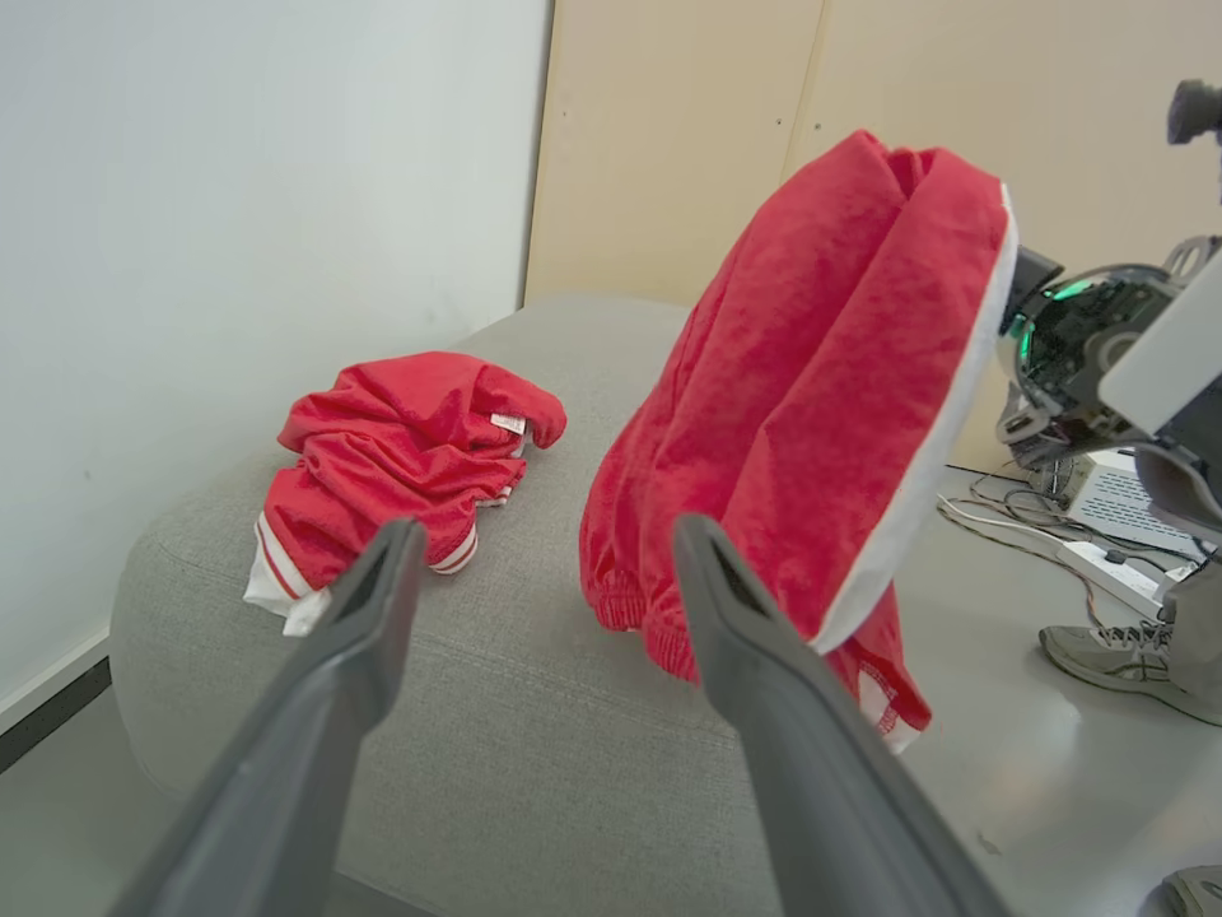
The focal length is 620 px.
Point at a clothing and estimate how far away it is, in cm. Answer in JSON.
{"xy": [411, 437], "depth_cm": 44.6}
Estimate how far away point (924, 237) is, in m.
0.178
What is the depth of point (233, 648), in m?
0.402
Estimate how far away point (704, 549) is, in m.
0.094
